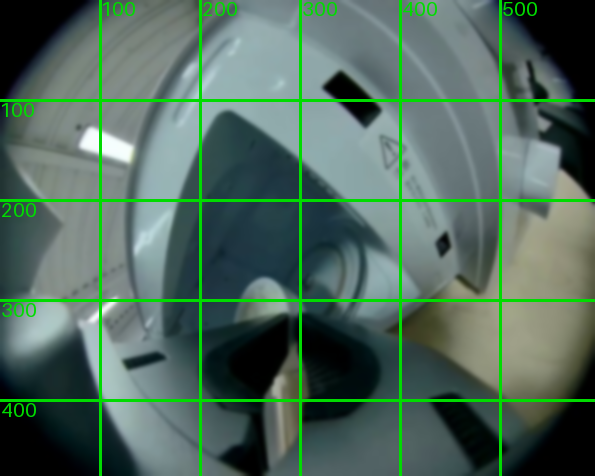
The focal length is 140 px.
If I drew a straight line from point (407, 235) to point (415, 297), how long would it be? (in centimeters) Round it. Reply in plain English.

I get 8cm.

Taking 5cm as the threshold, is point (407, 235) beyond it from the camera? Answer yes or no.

Yes.

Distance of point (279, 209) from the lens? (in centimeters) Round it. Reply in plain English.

31cm, roughly.

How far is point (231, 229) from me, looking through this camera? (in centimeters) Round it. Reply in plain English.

I'd say 33cm.

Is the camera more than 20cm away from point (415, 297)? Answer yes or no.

No.

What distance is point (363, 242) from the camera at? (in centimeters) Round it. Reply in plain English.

Roughly 19cm from the viewpoint.

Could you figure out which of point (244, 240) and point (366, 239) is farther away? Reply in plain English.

Point (244, 240) lies farther out.

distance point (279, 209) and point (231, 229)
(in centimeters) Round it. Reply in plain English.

They're about 13cm apart.

